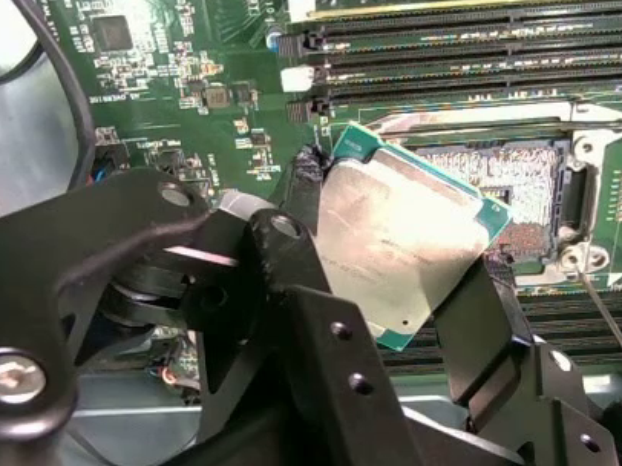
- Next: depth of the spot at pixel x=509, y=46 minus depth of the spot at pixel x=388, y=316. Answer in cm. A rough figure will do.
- 4 centimeters
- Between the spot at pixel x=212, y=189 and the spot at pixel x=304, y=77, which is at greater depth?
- The spot at pixel x=212, y=189
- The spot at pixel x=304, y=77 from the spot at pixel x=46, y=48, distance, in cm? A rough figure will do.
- 8 centimeters
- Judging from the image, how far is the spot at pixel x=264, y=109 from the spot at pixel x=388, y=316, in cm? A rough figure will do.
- 9 centimeters
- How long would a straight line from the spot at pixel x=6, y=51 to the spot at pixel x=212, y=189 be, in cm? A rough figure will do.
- 8 centimeters
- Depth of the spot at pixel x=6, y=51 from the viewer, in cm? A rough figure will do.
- 22 centimeters
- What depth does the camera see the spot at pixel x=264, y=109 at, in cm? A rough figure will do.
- 21 centimeters
